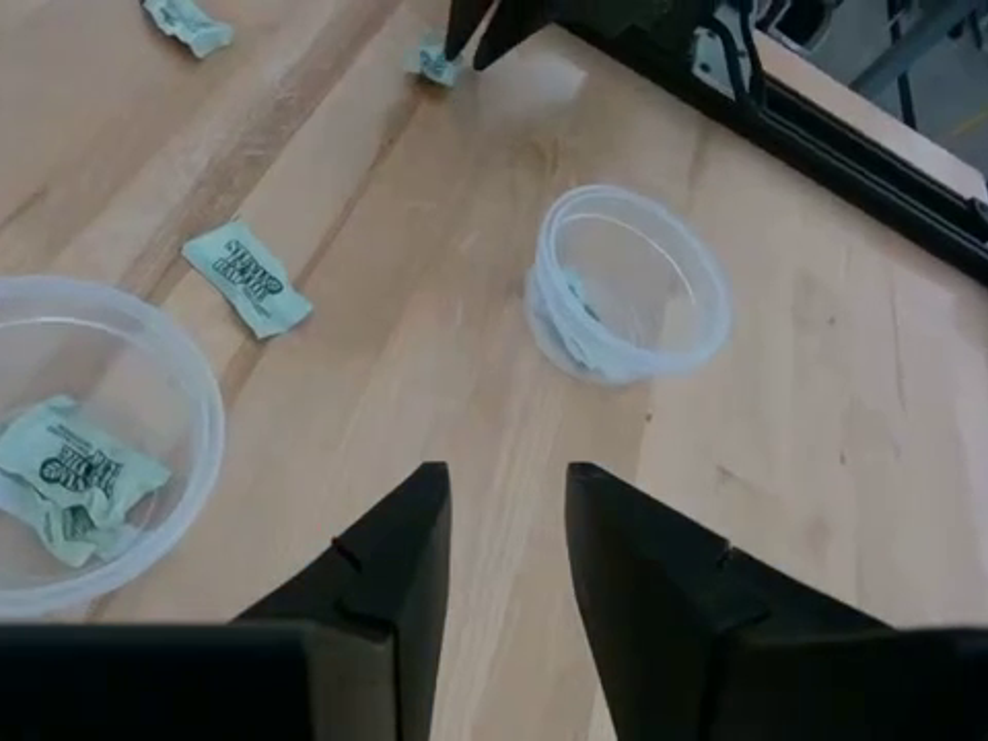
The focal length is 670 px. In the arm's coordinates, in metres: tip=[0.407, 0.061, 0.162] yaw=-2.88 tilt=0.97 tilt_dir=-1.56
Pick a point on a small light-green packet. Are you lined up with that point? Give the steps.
Small light-green packet: at (227, 256)
Where the gripper would land if it went straight down: (312, 657)
Offset right in the picture ≈ -0.060 m
Offset up in the picture ≈ 0.164 m
Picture right, in the arm's axes = (cos(yaw), sin(yaw)) = (cos(-2.88), sin(-2.88)) = (-0.966, -0.259)
Picture up, in the arm's axes = (-sin(yaw), cos(yaw)) = (0.259, -0.966)
Move = offset right × picture right + offset up × picture up = -0.060 × (-0.966, -0.259) + 0.164 × (0.259, -0.966) = (0.100, -0.143) m
New position = tip + move = (0.407, 0.061) + (0.100, -0.143) = (0.507, -0.082) m
Distance to move = √(0.100² + (-0.143)²) = 0.174 m
Lined up (within 0.02 m)? 0.174 ≥ 0.02, so no
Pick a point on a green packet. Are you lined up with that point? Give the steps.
Green packet: at (54, 451)
Where the gripper would land if it went straight down: (312, 657)
Offset right in the picture ≈ -0.100 m
Offset up in the picture ≈ 0.058 m
Picture right, in the arm's axes = (cos(yaw), sin(yaw)) = (cos(-2.88), sin(-2.88)) = (-0.966, -0.259)
Picture up, in the arm's axes = (-sin(yaw), cos(yaw)) = (0.259, -0.966)
Move = offset right × picture right + offset up × picture up = -0.100 × (-0.966, -0.259) + 0.058 × (0.259, -0.966) = (0.112, -0.030) m
New position = tip + move = (0.407, 0.061) + (0.112, -0.030) = (0.519, 0.031) m
Distance to move = √(0.112² + (-0.030)²) = 0.116 m
Lined up (within 0.02 m)? 0.116 ≥ 0.02, so no
